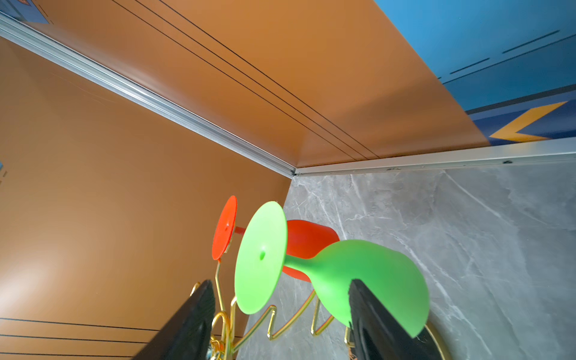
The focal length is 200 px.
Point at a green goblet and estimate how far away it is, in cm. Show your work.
Position in the image: (349, 260)
Edge pixels: (238, 254), (425, 281)
Span in the image = √((425 - 238)² + (281 - 254)²) = 189 px
Real span ≈ 17.8 cm
Depth = focal length · real span / span in the image = 200 · 17.8 / 189 = 18.8 cm
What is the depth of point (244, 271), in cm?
16.7
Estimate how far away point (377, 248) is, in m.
0.193
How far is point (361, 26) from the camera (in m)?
0.229
